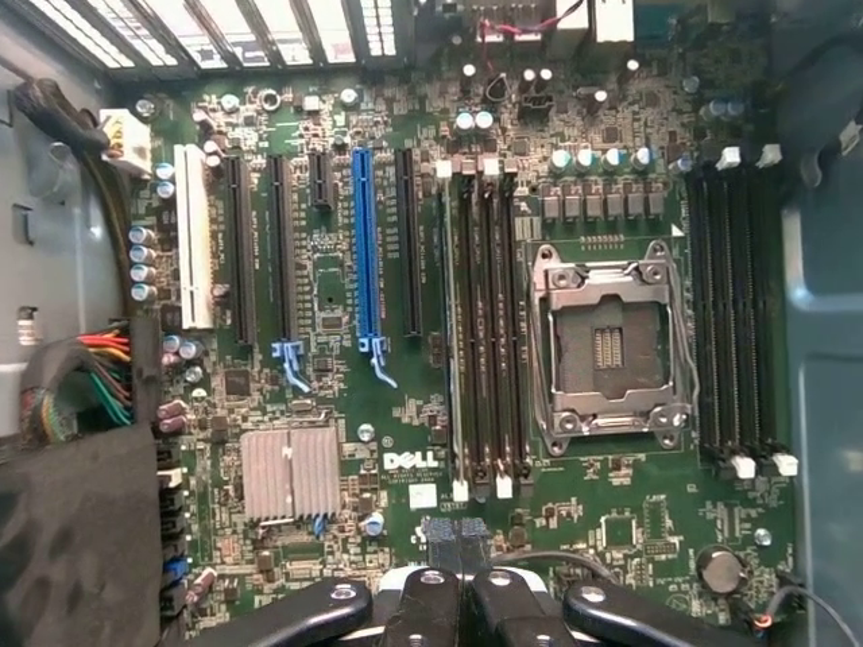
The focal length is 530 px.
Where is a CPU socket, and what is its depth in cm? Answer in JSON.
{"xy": [607, 337], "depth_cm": 26.1}
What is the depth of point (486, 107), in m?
0.263
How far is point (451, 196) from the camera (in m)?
0.259
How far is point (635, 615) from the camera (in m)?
0.082
